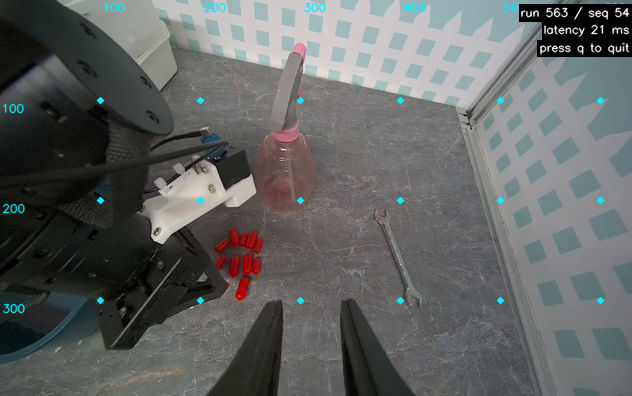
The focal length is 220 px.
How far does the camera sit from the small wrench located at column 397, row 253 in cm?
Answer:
32.5
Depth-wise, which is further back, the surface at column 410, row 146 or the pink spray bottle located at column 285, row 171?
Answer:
surface at column 410, row 146
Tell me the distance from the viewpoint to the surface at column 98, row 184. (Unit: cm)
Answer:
10.5
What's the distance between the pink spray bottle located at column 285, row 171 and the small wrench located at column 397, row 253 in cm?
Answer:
19.8
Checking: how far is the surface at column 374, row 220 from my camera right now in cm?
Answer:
35.4
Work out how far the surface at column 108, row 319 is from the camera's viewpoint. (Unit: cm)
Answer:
14.1
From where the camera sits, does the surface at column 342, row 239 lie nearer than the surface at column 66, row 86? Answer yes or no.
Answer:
No
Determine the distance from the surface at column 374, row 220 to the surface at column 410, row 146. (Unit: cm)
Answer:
18.9
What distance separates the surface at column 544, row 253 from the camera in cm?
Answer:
35.2
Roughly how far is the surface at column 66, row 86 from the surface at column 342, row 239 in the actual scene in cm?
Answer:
30.3
